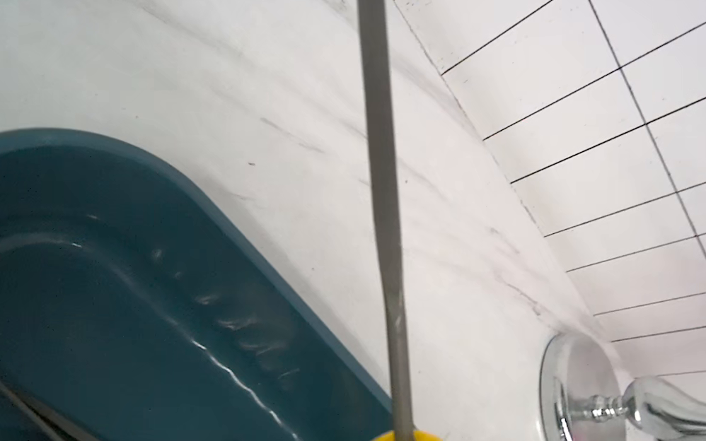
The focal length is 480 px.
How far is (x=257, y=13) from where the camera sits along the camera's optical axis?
321 millimetres

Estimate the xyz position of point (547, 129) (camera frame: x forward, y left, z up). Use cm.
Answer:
(45.6, -19.2, 8.1)

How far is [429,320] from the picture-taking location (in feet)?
1.14

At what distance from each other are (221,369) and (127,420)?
4.1 cm

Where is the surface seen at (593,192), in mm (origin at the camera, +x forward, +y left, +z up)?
(475, -250, 26)

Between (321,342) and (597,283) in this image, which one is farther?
(597,283)

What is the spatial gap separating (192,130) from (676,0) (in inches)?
14.10

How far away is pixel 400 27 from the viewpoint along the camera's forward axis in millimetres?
433

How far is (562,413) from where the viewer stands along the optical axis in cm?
40.8

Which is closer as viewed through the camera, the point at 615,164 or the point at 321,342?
the point at 321,342

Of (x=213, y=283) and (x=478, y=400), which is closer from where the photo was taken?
(x=213, y=283)

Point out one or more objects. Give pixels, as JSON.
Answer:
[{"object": "file", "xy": [381, 136]}]

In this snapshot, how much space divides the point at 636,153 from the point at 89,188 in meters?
0.45

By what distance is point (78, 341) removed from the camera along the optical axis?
191 millimetres

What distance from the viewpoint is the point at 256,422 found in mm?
226

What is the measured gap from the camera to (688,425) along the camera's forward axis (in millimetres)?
374

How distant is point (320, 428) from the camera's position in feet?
0.75

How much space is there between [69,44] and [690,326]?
2.060 ft
